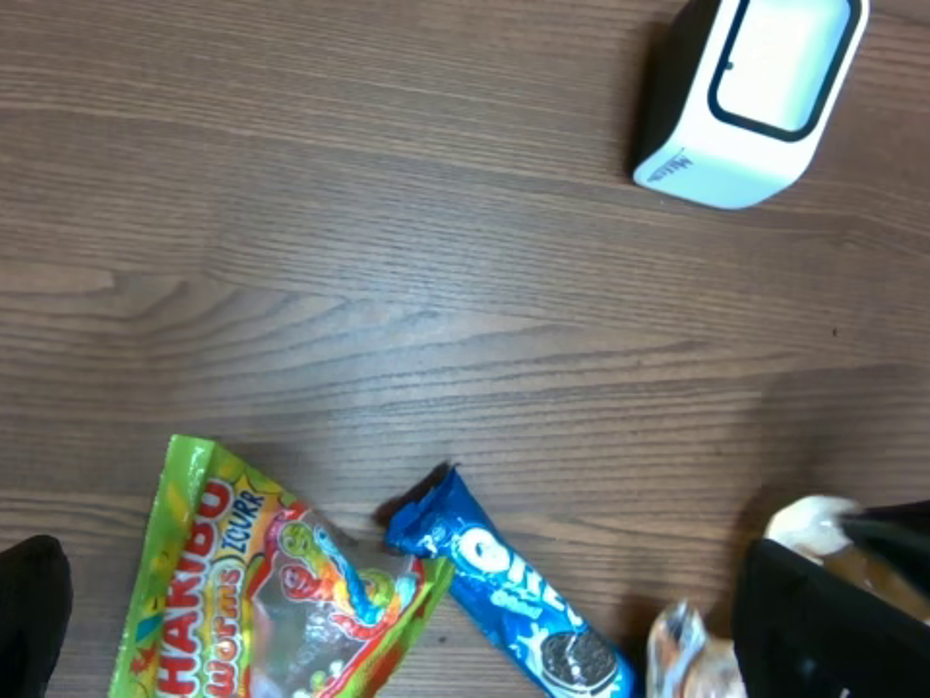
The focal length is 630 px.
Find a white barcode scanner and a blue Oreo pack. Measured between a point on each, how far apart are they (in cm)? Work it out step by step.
White barcode scanner: at (752, 55), depth ~ 34.4 cm
Blue Oreo pack: at (529, 621), depth ~ 35.0 cm
Gap across the image ~ 33.7 cm
Depth gap = 35.0 - 34.4 = 0.6 cm
Straight-line distance = sqrt(gap across the image**2 + depth gap**2) = sqrt(33.7**2 + 0.6**2) = 33.7 cm
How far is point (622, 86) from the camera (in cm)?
41.3
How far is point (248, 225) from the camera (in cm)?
36.5
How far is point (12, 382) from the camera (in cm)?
33.8
